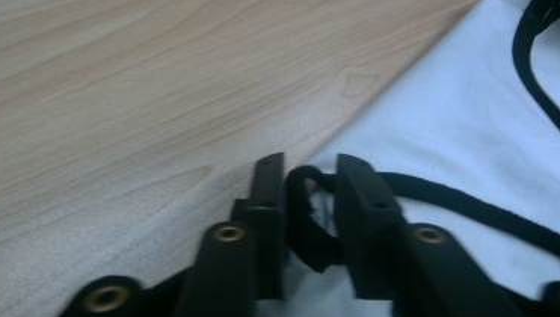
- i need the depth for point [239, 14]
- ~15.3 centimetres
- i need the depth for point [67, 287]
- ~9.4 centimetres
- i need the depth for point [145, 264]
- ~9.9 centimetres
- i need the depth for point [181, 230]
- ~10.5 centimetres
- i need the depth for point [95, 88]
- ~12.4 centimetres
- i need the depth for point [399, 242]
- ~6.6 centimetres
